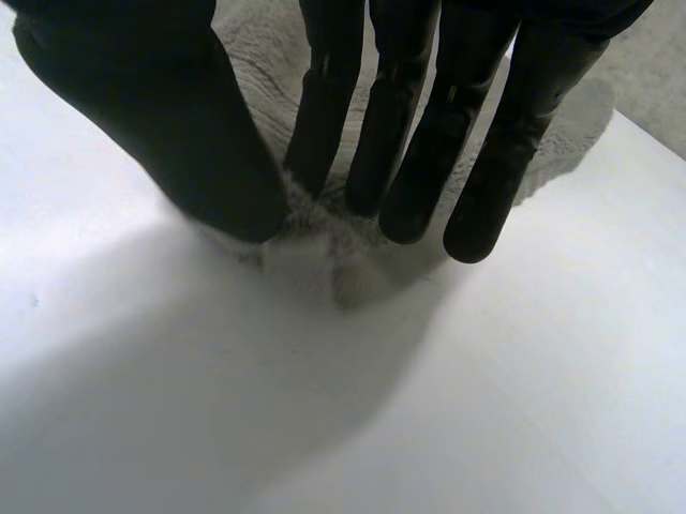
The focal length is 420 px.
Measure how much further back pixel (637, 25) is relative to pixel (658, 184). Reply in plain English.
Around 102 mm deeper.
Work out how far pixel (639, 131) is from the camera's viewpoint. Reply in plain English.
Roughly 514 mm.
Compute the norm of the vector from pixel (639, 131) to pixel (669, 195). Reply in plain English.
About 169 mm.
How far away from the viewer does pixel (94, 498) sit? Reply in plain English.
It's 146 mm away.
From the camera's point of view, is pixel (376, 458) or pixel (669, 195) farther away? Reply in plain English.
It would be pixel (669, 195).
Camera-to-pixel (668, 141) range? Reply in plain English.
It's about 516 mm away.
